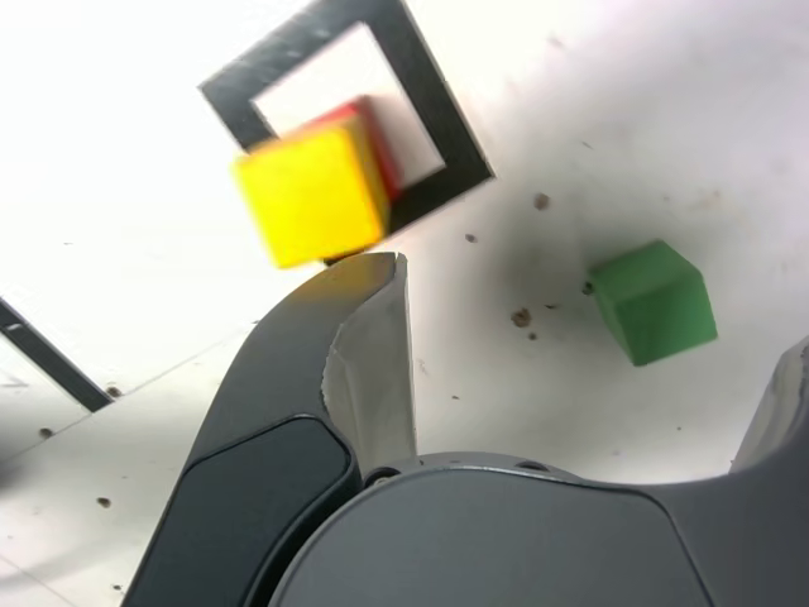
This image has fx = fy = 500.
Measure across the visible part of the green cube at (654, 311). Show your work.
Real size ≈ 5.6 cm
Opposite edges: (630, 252), (672, 355)
Apparent size = sqrt((672 - 630)^2 + (355 - 252)^2) = 111 px
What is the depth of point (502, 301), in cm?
27.0
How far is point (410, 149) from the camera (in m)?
0.234
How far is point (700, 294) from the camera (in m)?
0.217
